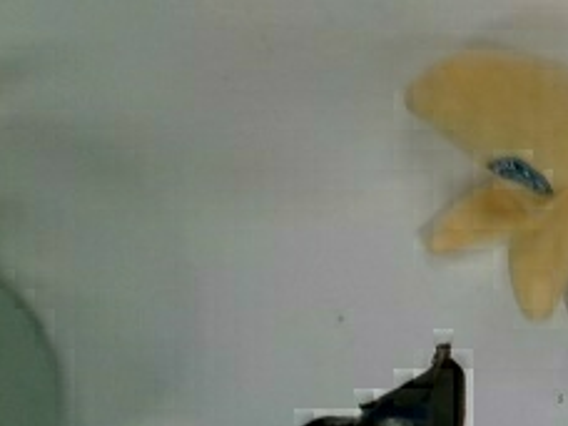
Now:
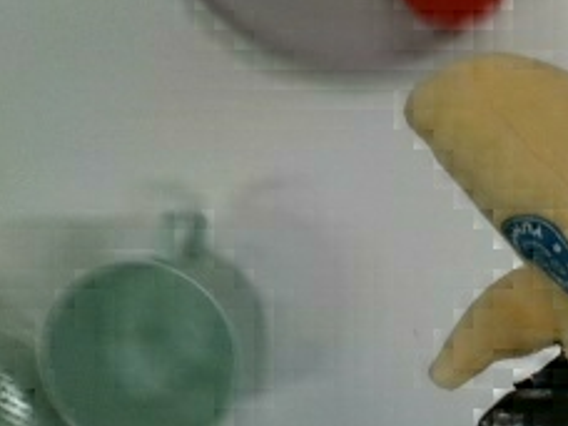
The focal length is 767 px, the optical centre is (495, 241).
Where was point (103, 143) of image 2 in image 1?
out of view
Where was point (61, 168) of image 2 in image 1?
out of view
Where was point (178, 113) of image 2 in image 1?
out of view
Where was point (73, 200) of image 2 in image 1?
out of view
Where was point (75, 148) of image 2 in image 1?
out of view
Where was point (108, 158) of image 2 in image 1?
out of view
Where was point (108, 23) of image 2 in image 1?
out of view
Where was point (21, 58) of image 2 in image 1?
out of view
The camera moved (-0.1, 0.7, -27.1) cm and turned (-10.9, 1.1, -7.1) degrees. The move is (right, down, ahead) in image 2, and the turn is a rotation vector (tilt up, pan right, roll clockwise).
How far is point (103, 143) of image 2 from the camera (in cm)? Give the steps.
Same point in image 1: out of view, so can't triangulate
Estimated depth ≈ 50.8 cm
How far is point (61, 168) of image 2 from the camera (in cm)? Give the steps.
Same point in image 1: out of view, so can't triangulate
Estimated depth ≈ 50.6 cm
